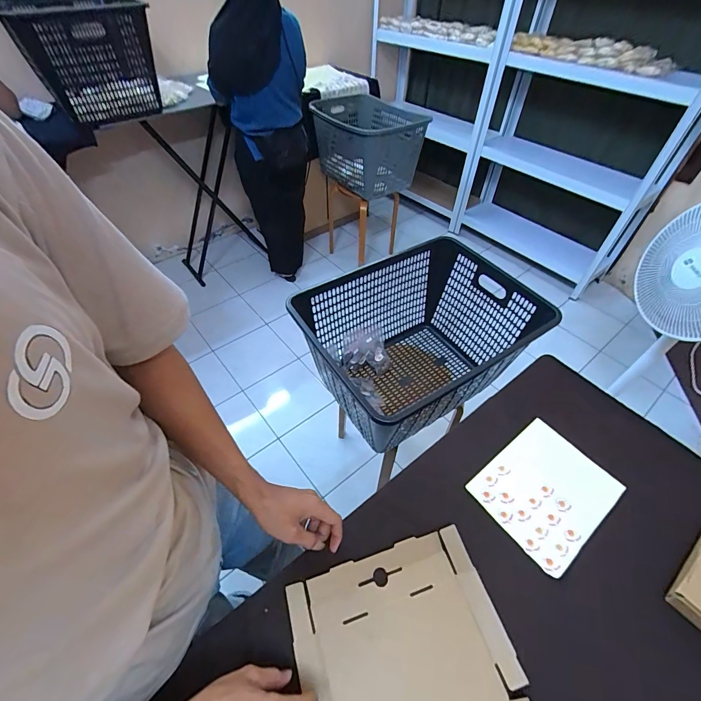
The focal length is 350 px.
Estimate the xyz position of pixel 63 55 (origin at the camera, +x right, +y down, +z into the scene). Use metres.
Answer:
(-0.969, -0.997, 1.200)

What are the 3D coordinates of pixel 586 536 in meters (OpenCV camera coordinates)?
(0.355, 0.281, 0.535)

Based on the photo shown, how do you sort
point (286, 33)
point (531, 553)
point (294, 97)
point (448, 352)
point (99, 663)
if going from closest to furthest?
point (99, 663)
point (531, 553)
point (448, 352)
point (286, 33)
point (294, 97)

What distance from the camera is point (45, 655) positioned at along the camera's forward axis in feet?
0.69

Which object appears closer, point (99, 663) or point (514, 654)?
point (99, 663)

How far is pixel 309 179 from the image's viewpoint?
6.689 ft

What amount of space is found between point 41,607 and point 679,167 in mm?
2545

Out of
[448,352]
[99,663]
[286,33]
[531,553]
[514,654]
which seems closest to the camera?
[99,663]

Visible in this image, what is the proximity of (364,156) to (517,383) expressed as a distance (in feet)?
5.06

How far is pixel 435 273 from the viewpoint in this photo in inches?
44.72

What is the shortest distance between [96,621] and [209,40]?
1.84 meters

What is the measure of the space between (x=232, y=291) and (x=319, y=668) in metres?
2.04

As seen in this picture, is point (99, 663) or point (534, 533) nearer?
point (99, 663)

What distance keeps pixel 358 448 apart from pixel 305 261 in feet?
4.64

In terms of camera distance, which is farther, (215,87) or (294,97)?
(294,97)

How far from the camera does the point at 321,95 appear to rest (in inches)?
80.86

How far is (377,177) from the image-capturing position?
1.88 metres

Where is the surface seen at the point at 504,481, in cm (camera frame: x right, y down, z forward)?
(25.3, 21.5, 58.3)

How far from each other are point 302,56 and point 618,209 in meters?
1.61

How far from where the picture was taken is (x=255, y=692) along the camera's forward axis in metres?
0.35

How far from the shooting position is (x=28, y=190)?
213mm

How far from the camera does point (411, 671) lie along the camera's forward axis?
43.8 cm

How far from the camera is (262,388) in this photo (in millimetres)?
1661
